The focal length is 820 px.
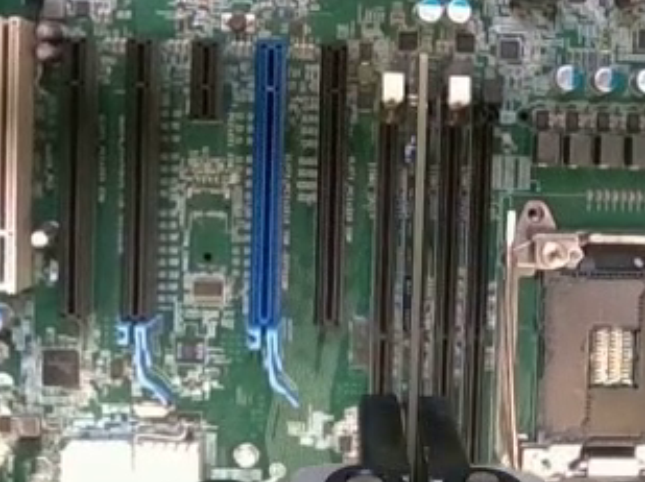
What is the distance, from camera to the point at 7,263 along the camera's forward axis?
0.26 m

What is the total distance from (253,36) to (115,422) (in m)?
0.14

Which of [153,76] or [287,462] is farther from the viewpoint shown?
[287,462]

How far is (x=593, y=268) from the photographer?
0.27 metres

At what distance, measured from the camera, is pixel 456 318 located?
0.27 meters

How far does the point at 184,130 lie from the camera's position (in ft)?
0.88

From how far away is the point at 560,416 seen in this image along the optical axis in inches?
10.89

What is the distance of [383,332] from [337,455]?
0.04 meters

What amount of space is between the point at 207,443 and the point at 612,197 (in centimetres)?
15.7

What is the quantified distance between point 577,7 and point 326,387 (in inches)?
5.93

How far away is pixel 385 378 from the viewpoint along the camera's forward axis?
10.86 inches

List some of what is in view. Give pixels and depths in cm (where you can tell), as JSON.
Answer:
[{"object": "motherboard", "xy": [220, 268], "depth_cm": 27.4}, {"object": "CPU socket", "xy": [616, 341], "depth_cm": 27.4}, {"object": "ram", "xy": [418, 226]}]

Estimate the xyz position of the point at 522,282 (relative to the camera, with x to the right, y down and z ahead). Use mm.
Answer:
(67, 14, 273)

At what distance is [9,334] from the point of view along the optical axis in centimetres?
27.6

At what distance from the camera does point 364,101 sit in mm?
267

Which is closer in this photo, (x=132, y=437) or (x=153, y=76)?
(x=153, y=76)

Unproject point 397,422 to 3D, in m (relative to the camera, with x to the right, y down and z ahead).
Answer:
(0.013, 0.030, 0.141)
